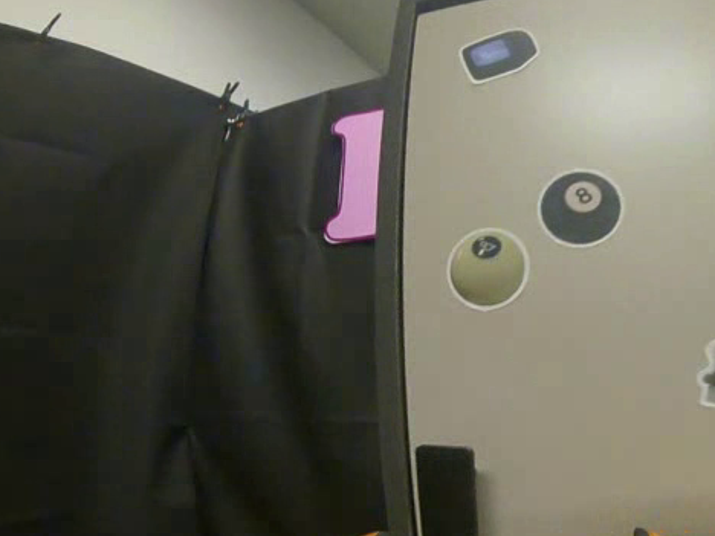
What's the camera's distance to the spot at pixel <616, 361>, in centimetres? I'd say 20.2 cm.
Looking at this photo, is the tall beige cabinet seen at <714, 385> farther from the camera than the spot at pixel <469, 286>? No.
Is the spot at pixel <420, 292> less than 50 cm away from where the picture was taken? Yes.
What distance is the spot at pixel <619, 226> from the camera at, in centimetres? I'd say 21.5 cm.
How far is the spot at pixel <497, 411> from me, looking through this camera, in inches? Estimated at 9.1 in.
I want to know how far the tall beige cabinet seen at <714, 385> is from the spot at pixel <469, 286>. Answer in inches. Roughly 5.4 in in a straight line.
